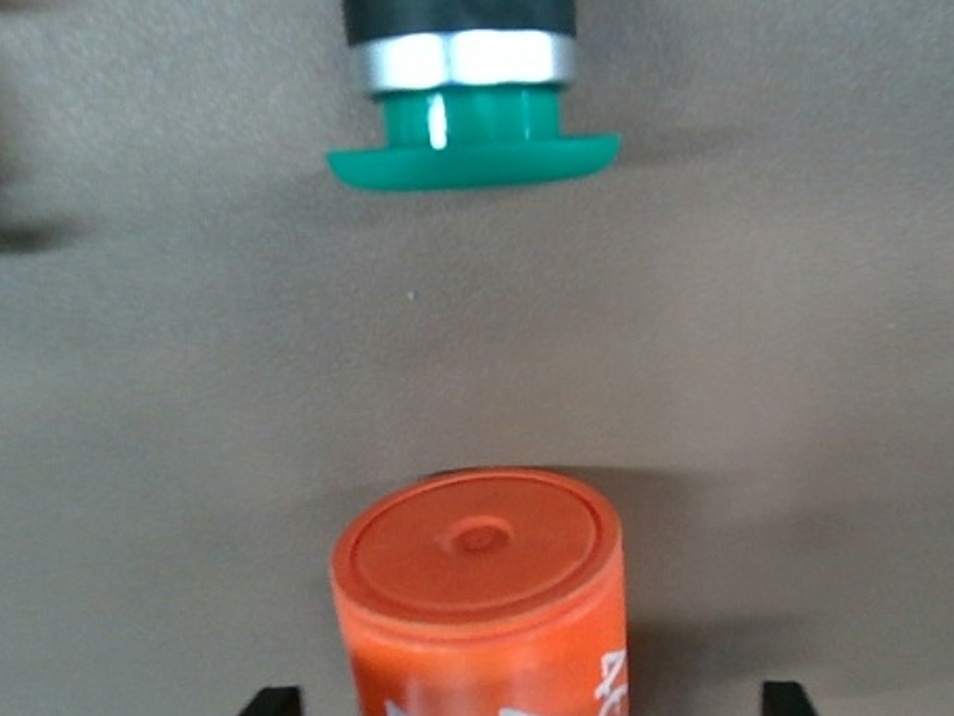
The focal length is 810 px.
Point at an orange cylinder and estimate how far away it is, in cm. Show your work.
Pixel: (481, 600)
Opposite edges: (357, 688), (627, 677)
Apparent span = sqrt((627 - 357)^2 + (688 - 677)^2) = 270 px
True span: about 4.1 cm
Depth = focal length * true span / apparent span = 810 * 4.1 / 270 = 12.3 cm
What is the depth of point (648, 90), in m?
0.12
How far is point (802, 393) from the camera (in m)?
0.14
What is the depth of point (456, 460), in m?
0.15
